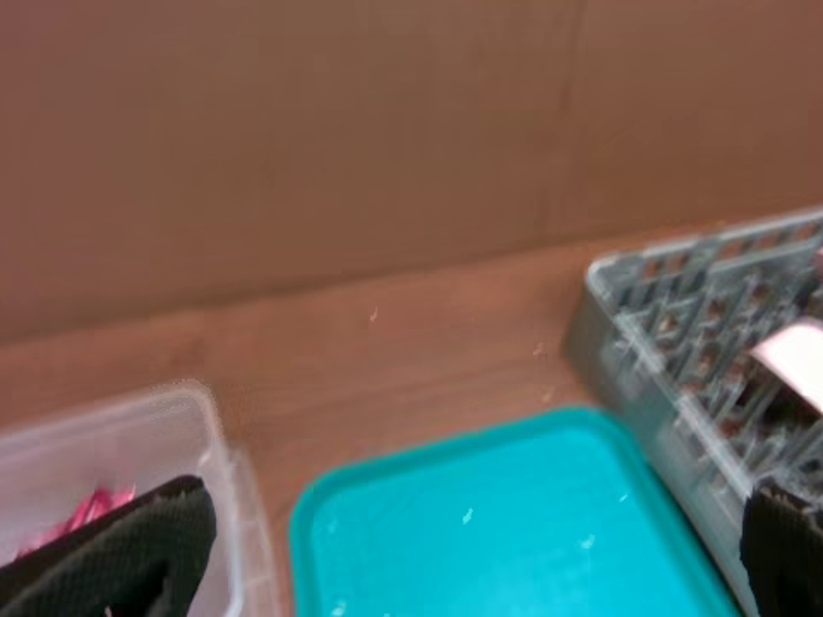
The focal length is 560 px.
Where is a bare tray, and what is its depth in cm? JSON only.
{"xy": [479, 497], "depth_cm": 47.4}
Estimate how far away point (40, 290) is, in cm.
53.4
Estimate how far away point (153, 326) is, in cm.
58.1
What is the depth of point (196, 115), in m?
0.464
